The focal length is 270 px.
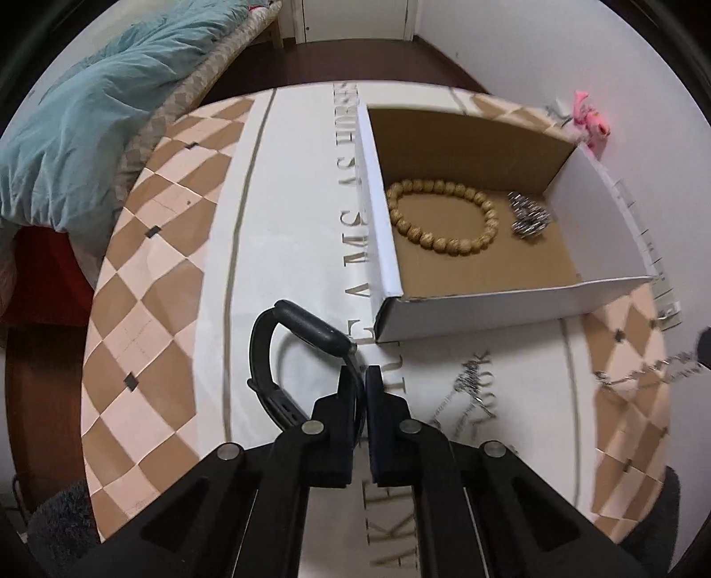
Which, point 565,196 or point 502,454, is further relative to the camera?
point 565,196

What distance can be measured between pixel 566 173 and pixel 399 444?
23.4 cm

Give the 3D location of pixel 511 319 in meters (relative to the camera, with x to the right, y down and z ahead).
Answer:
(0.084, 0.009, 0.131)

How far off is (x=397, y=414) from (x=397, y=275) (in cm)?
4.6

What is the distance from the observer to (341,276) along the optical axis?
0.166 m

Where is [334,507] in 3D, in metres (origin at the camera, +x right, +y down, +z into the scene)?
(-0.012, 0.111, 0.117)

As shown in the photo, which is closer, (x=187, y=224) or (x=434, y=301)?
(x=434, y=301)

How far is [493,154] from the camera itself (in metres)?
0.159

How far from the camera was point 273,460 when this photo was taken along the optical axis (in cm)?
6.2

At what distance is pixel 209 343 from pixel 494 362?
0.568 feet

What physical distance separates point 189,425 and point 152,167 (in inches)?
10.52

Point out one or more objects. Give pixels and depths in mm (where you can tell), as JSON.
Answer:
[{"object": "bunched silver chain", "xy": [529, 218]}, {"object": "black band", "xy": [285, 351]}, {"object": "wooden bead bracelet", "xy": [440, 216]}, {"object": "table", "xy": [169, 249], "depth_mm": 171}, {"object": "open white cardboard box", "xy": [511, 307], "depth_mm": 105}]

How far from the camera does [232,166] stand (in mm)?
202

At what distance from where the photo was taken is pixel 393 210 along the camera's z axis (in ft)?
0.568

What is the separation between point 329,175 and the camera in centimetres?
19.6

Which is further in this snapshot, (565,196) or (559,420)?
(565,196)

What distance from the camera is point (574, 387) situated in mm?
140

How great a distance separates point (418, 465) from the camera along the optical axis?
65 mm
